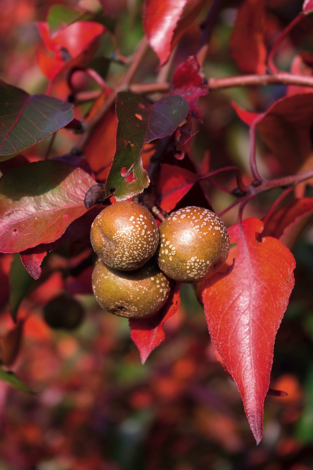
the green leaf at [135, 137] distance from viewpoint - 7 inches
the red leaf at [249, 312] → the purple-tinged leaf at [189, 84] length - 3 inches
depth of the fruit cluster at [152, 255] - 7 inches
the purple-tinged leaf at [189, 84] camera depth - 8 inches
